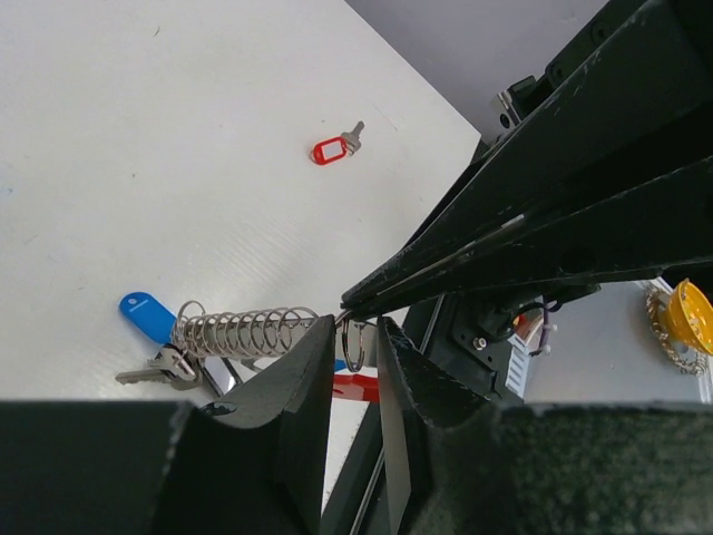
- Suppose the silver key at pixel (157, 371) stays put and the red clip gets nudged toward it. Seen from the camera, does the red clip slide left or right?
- left
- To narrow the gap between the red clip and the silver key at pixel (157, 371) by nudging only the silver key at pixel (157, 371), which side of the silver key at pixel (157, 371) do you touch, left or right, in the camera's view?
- left
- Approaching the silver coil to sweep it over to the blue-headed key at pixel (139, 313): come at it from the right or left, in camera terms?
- right
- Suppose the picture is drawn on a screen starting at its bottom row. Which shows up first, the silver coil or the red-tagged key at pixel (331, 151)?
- the silver coil
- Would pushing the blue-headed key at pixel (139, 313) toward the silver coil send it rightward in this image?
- yes
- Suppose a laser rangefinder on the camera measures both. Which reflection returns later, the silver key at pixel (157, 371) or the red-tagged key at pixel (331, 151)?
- the red-tagged key
